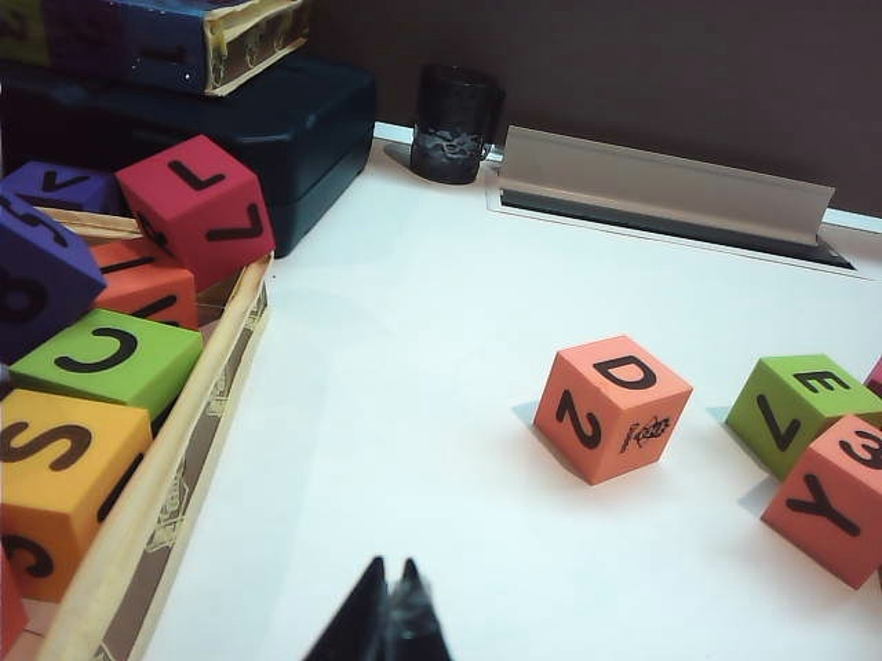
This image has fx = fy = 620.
With the gripper as reference, the red-orange block near (195,198) sits to the left.
Compared with the fingertips, the green block near (794,395) sits off to the side by 19.0 centimeters right.
The fingertips would draw level with the red-orange block near (195,198) after a forward move of 23.3 centimeters.
Depth-wise, along the approach, the green block near (794,395) lies in front of the fingers by 21.5 centimeters.
